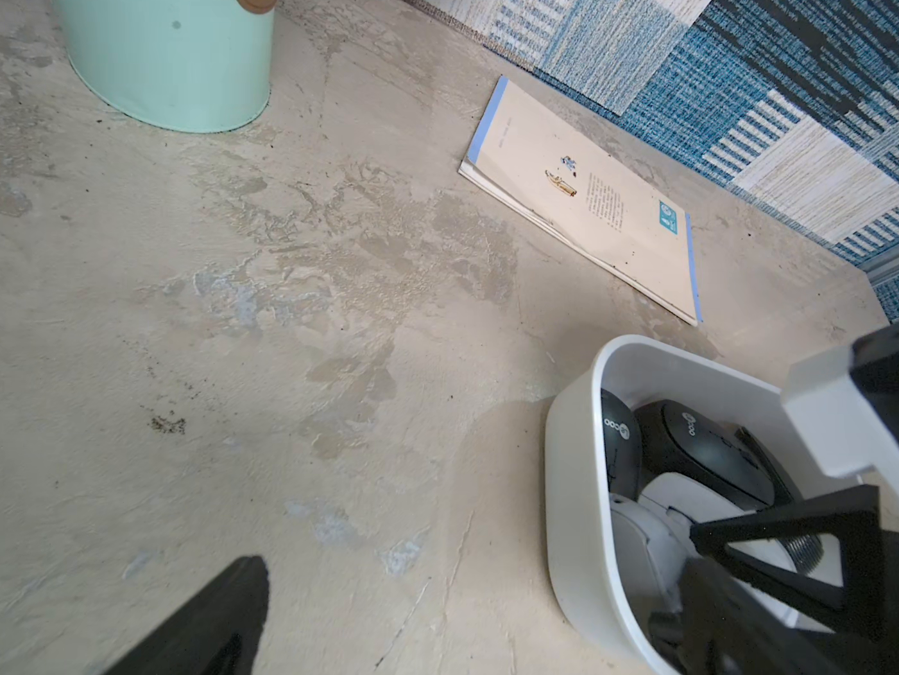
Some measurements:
With a tolerance of 2 inches, is the gripper pointed at the rounded black plastic mouse at (620, 429)? Return a boolean. -> false
How far in front of the tool tip does the rounded black plastic mouse at (620, 429) sit along the gripper's axis, ignoring sideways offset? Answer in a sentence. -> The axial distance from the jaws to the rounded black plastic mouse at (620, 429) is 5.9 inches.
